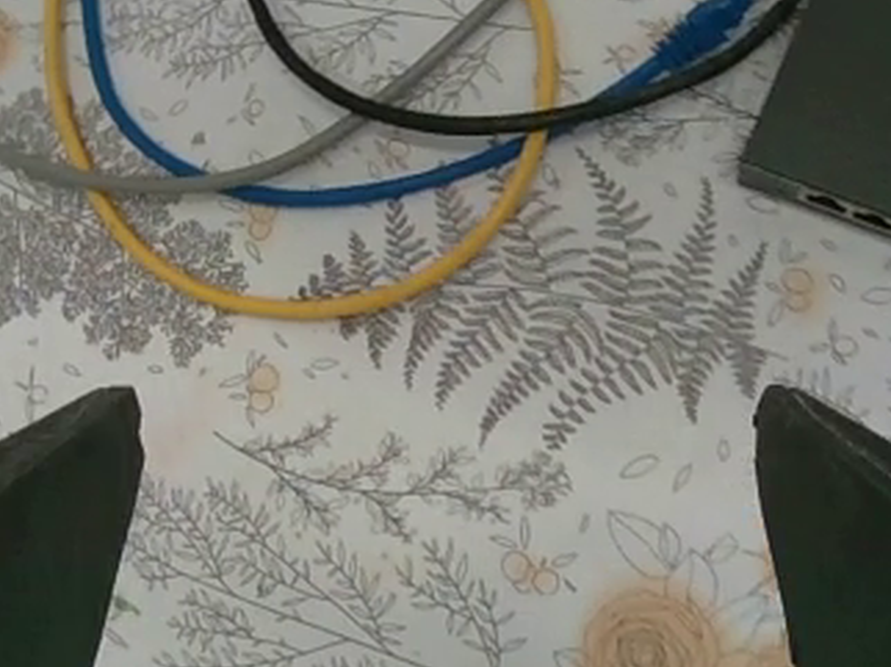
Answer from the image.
The TCP must translate sideways to align with the floral cloth near (444, 665), by 2 millimeters to the left.
Depth-wise, along the approach, the floral cloth near (444, 665) lies in front of the fingers by 44 millimeters.
